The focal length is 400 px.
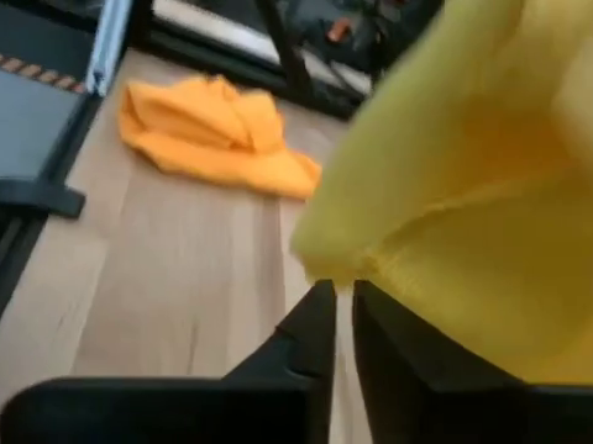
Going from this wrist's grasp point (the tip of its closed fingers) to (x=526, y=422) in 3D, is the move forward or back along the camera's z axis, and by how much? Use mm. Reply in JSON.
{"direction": "back", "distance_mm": 73}

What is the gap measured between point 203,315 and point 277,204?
147 mm

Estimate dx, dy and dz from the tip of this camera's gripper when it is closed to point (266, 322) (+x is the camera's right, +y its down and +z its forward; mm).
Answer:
(-37, 58, 199)

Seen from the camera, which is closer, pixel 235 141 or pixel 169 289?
pixel 169 289

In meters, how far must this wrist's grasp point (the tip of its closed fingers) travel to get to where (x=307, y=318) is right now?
0.033

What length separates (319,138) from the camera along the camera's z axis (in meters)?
0.512

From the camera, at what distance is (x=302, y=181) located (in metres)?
0.410

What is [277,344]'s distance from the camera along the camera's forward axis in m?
0.067

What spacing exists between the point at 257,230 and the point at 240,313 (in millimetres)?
89

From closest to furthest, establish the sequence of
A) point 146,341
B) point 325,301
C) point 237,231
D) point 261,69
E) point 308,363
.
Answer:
point 308,363, point 325,301, point 146,341, point 237,231, point 261,69

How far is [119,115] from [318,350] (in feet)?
1.233

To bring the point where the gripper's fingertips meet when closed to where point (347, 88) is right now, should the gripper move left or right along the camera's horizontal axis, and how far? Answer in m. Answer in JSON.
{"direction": "right", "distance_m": 0.063}

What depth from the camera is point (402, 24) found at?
483 millimetres

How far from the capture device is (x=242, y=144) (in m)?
0.388

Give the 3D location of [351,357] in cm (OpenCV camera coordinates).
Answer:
(4.4, 10.8, 31.9)

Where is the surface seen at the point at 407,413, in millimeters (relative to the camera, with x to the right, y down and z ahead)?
(18, 31, 63)

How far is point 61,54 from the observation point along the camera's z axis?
41.6 centimetres

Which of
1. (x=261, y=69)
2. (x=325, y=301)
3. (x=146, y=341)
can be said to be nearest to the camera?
(x=325, y=301)

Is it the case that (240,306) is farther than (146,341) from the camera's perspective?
Yes

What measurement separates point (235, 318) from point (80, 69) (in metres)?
0.308

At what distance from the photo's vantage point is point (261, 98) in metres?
0.463

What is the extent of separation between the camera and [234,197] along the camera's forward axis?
1.255ft

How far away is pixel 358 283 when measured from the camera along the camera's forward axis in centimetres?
10.1

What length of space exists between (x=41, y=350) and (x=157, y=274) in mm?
86

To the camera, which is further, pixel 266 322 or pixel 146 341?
pixel 266 322

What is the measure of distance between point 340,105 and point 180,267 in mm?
351

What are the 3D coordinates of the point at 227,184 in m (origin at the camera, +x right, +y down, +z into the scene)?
(-0.066, -0.036, 0.389)
